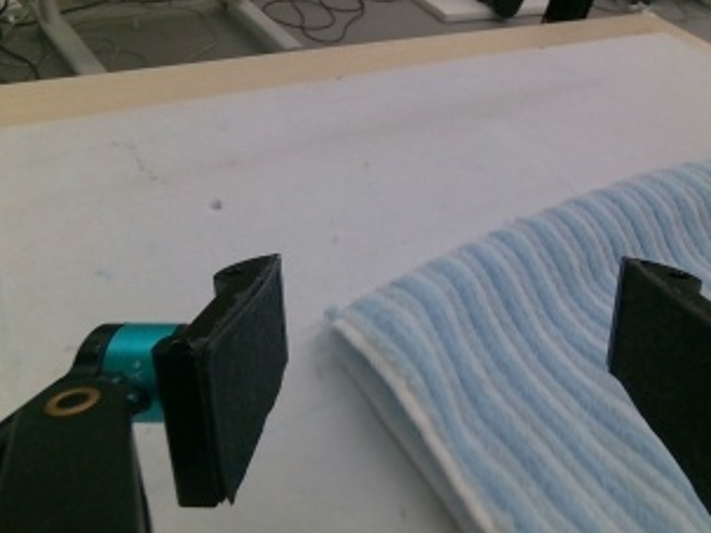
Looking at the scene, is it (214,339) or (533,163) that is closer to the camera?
(214,339)

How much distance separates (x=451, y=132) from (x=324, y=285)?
0.501 feet

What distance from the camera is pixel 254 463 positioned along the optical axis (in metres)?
0.167

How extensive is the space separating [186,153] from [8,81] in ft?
4.763

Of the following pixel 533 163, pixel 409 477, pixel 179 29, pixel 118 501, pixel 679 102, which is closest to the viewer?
pixel 118 501

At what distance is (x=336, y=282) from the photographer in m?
0.223

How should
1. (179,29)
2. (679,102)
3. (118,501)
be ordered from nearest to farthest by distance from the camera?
(118,501), (679,102), (179,29)

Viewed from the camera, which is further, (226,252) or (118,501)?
(226,252)

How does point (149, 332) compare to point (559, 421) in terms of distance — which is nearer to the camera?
point (149, 332)

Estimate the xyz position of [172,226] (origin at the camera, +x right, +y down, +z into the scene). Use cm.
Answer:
(-8.1, -1.8, 23.5)

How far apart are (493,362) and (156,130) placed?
0.699 ft

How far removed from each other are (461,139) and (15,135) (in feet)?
0.783

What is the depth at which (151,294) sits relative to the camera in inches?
8.20

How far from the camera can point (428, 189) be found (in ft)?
0.903

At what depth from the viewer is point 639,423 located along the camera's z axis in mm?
188

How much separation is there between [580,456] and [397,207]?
0.143m

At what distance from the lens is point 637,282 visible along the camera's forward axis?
91 mm

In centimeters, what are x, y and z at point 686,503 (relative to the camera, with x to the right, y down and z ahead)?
(11.4, 8.2, 16.5)

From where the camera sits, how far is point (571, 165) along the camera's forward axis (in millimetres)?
310

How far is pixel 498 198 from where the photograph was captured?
0.277m

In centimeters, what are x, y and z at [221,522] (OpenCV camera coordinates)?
(-3.9, 7.6, 15.5)

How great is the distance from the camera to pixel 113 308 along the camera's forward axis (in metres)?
0.202

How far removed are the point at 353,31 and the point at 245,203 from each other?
73.07 inches
